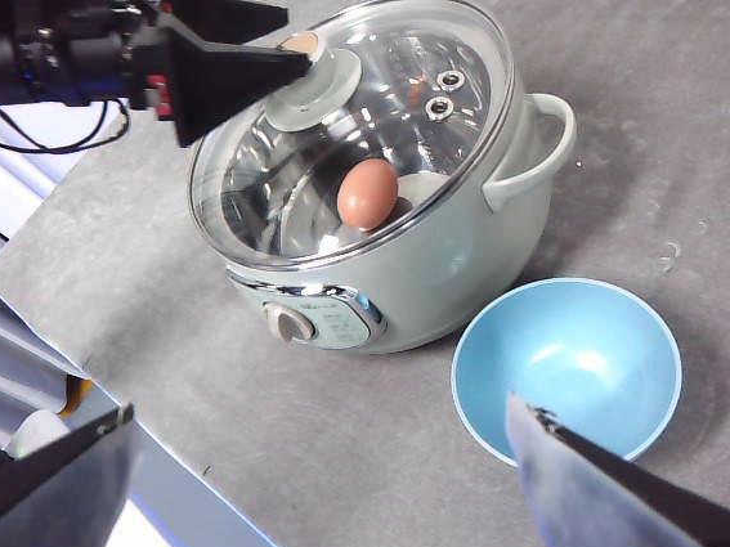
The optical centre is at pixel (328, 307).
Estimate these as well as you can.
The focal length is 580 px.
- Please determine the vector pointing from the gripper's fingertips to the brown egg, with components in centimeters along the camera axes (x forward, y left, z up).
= (28.9, -3.0, 10.9)
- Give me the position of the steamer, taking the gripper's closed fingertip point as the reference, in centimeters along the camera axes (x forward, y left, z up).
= (20.4, -5.5, 5.5)
